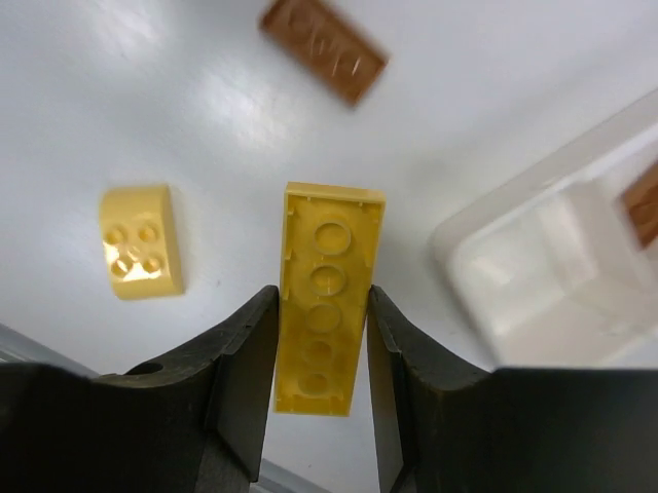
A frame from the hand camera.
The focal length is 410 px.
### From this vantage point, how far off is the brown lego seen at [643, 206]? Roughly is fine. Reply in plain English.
I'd estimate 239 mm.

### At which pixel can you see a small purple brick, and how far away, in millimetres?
I can't see the small purple brick here.

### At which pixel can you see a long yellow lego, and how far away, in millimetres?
[324, 298], 141 mm

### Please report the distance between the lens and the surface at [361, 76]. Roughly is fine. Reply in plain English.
That's 213 mm.

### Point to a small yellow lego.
[141, 242]

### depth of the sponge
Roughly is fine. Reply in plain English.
There isn't a sponge in this view.

